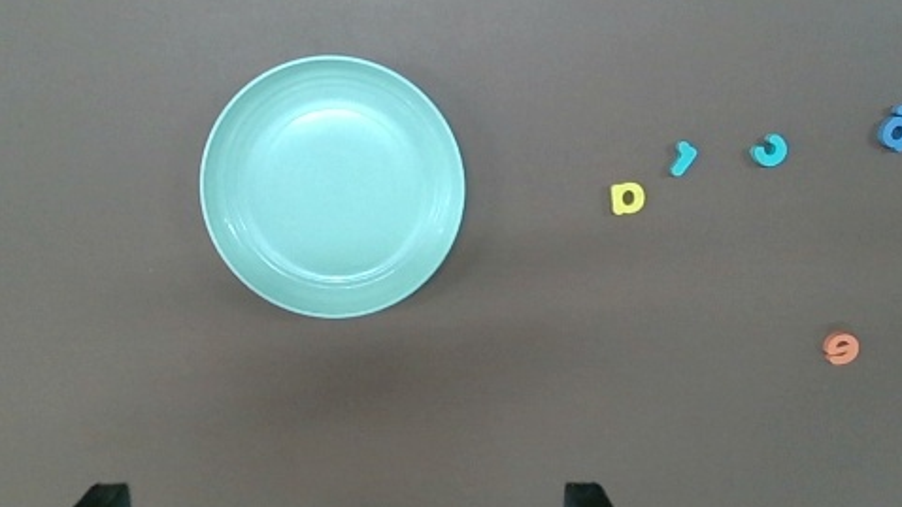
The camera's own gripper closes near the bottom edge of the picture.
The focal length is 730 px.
Can you see if the green plate seen at x=334, y=181 is left of the fingertips? Write 1 for yes and 0 for no. 1
In the direction the gripper is pointing, how far off is the green plate seen at x=334, y=181? 40.6 centimeters
